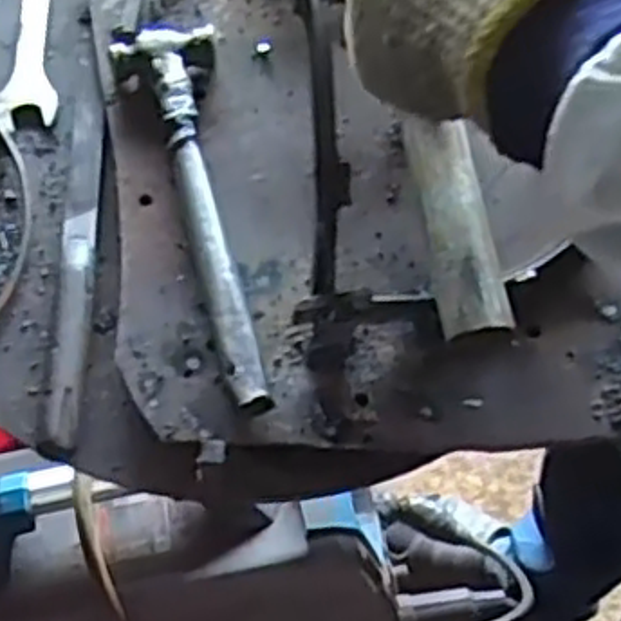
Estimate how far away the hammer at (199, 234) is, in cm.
54.9
